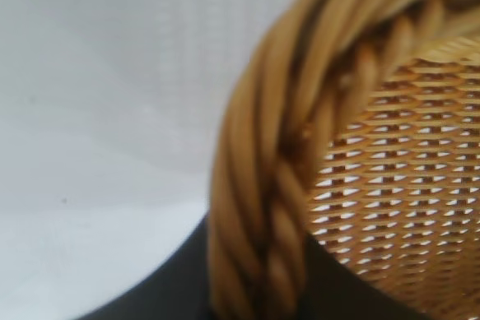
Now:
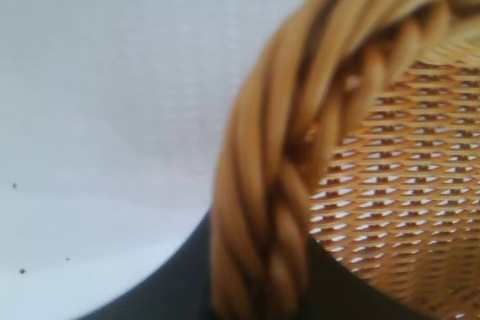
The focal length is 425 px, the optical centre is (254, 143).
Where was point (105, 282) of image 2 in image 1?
[75, 130]
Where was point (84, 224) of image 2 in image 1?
[54, 60]
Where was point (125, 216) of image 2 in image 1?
[100, 60]
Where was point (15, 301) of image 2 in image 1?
out of view
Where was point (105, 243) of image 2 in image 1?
[77, 87]
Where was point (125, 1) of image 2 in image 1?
out of view
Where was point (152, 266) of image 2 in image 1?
[126, 123]
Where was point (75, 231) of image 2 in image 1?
[44, 66]
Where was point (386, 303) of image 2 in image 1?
on the gripper
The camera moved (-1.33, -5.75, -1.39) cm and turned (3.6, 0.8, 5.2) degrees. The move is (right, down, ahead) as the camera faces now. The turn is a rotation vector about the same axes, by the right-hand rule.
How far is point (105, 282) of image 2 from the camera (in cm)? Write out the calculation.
Same point in image 1: (75, 130)
Lens distortion: small
Corrected for the turn = (75, 130) rotated by (-3.6, -0.8, -5.2) degrees = (69, 173)
Disparity in y = 173 - 282 = -109 px
Pixels from centre = 173 - 143 = 30 px
Depth = (focal length * move down - pixels from centre * move ahead) / disparity = (425 * (-5.75) - 30 * (-1.39)) / (-109) = (-2443.75 - (-41.7)) / (-109) = -2402.05 / (-109) = 22.0 cm
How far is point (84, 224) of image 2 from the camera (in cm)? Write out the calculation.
Same point in image 1: (54, 60)
Lens distortion: small
Corrected for the turn = (54, 60) rotated by (-3.6, -0.8, -5.2) degrees = (43, 106)
Disparity in y = 106 - 224 = -118 px
Pixels from centre = 106 - 143 = -37 px
Depth = (focal length * move down - pixels from centre * move ahead) / disparity = (425 * (-5.75) - (-37) * (-1.39)) / (-118) = (-2443.75 - 51.43) / (-118) = -2495.18 / (-118) = 21.1 cm
